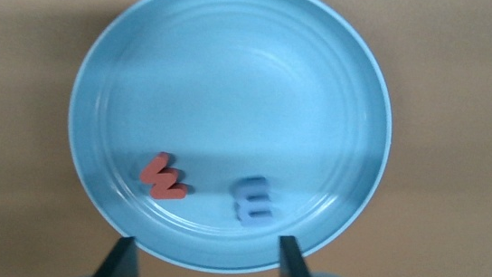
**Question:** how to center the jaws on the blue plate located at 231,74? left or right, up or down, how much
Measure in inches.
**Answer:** 0.5 inches to the right; 3.2 inches up

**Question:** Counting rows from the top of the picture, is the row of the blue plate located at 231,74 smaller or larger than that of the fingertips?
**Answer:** smaller

